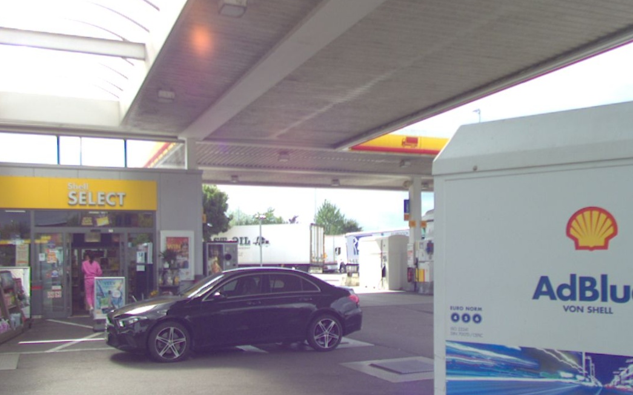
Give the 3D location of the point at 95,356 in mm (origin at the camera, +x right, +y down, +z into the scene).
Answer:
(-3799, 2646, 9977)

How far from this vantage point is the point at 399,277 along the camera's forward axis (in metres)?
27.4

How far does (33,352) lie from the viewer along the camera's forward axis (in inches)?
403

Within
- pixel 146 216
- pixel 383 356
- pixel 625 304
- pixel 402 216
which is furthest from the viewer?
pixel 402 216

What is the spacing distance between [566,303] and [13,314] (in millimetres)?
12286

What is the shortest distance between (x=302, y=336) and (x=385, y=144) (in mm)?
11317

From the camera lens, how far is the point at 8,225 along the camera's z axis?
22515mm

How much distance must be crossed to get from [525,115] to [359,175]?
21.7 m

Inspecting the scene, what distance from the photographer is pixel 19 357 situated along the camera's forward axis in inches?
387

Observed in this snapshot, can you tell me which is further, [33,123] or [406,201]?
[406,201]

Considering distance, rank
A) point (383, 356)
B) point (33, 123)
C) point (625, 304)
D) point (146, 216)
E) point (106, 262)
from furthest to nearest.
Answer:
point (106, 262) > point (146, 216) > point (33, 123) > point (383, 356) > point (625, 304)

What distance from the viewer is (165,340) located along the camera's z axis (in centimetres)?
914

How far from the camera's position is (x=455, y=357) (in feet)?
31.2

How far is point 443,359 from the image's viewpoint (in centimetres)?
952

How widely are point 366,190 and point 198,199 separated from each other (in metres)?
15.0

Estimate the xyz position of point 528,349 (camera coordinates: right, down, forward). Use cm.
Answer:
(374, 262, 1073)

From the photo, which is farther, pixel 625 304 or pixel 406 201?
pixel 406 201

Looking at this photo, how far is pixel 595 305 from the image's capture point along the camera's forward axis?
127 inches

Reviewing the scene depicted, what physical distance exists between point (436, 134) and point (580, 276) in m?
18.5

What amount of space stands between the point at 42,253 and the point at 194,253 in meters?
4.06

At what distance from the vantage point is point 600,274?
10.5 ft

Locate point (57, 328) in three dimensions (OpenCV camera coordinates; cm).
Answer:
(-610, 298, 1369)

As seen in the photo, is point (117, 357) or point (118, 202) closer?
point (117, 357)
